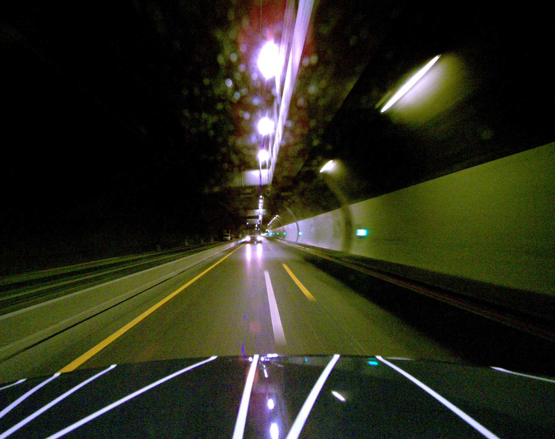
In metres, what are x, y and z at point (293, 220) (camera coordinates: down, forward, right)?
(0.26, 39.08, 2.38)

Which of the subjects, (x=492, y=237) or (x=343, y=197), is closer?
(x=492, y=237)

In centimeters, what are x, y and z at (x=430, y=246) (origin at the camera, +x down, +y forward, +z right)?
(95, 861, 516)

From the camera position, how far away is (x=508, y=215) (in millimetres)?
6131

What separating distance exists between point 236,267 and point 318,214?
13111mm

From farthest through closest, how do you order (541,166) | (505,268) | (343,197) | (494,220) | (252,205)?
1. (252,205)
2. (343,197)
3. (494,220)
4. (505,268)
5. (541,166)

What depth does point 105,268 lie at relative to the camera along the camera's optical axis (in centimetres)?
1237

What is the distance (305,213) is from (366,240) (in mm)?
14848

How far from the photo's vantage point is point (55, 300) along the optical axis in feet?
19.7

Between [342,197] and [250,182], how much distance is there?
23.2ft

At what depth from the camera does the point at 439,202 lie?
26.9ft

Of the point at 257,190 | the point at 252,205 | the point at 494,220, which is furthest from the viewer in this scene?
the point at 252,205

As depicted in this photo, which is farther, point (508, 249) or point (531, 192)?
point (508, 249)

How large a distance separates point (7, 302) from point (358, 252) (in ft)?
47.7

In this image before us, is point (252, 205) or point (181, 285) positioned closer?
point (181, 285)

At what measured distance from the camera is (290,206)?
109 ft

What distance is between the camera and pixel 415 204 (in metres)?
9.35

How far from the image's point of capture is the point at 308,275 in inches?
354

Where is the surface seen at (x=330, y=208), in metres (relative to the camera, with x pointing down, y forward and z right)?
(-0.81, 18.85, 3.96)

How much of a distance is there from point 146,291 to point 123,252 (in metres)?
14.3

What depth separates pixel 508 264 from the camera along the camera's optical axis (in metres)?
5.96

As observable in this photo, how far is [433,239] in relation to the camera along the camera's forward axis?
847cm

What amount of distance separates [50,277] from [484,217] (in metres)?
15.8
